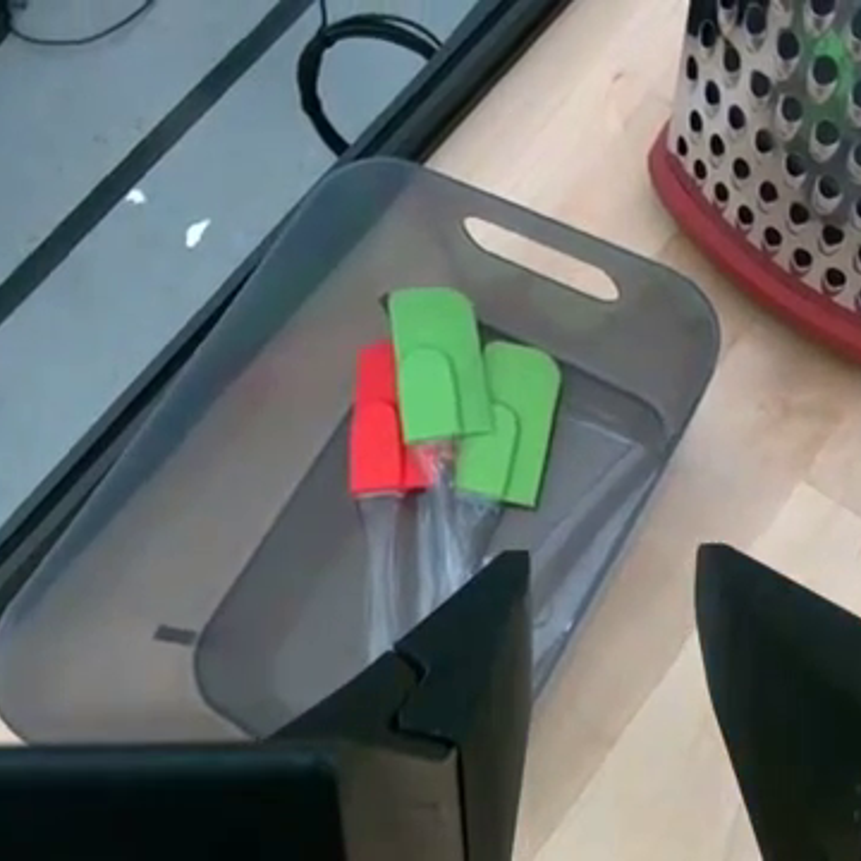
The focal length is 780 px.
For a straight-on approach to the grey bin located at (77, 625), shift the end effector 18.2cm left and 10.9cm down.
To bring the tool in line with the red spatula located at (381, 431), nudge it left.
Along where the gripper points, the separation between its tips and the red spatula located at (381, 431) is 16.4cm.
The distance between the lens and the grey bin located at (77, 625) is 28.9cm.
